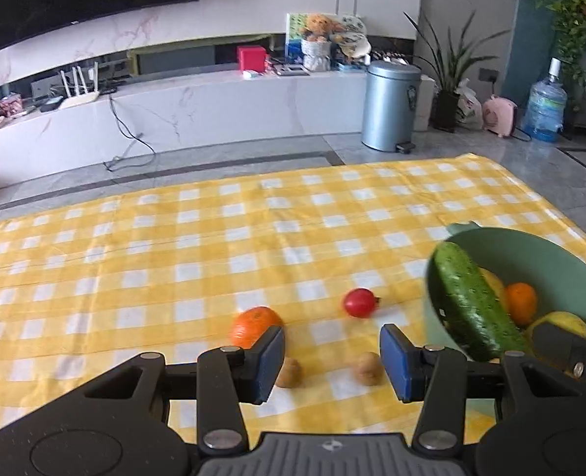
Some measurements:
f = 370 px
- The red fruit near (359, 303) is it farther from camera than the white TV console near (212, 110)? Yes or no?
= no
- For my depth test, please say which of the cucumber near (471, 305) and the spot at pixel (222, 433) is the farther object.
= cucumber near (471, 305)
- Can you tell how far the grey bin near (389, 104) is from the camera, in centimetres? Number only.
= 151.6
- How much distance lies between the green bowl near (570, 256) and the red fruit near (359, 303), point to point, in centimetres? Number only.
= 22.2
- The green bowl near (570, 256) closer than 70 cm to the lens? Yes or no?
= yes
